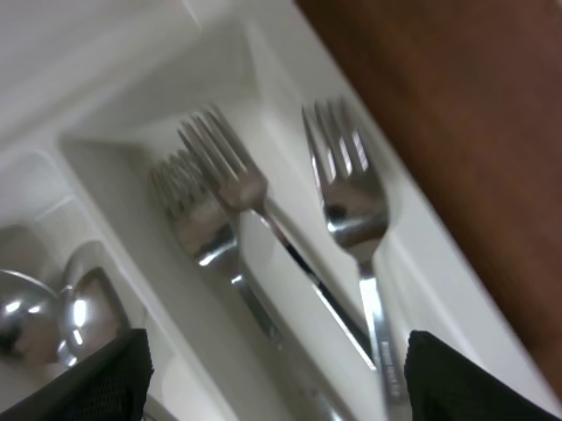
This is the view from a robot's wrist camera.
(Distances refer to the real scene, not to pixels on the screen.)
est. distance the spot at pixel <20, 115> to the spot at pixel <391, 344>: 23.1 cm
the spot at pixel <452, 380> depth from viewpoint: 7.1 cm
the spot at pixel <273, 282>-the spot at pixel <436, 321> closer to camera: the spot at pixel <436, 321>
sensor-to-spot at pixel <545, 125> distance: 22.2 cm
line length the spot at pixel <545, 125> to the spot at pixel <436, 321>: 13.9 cm
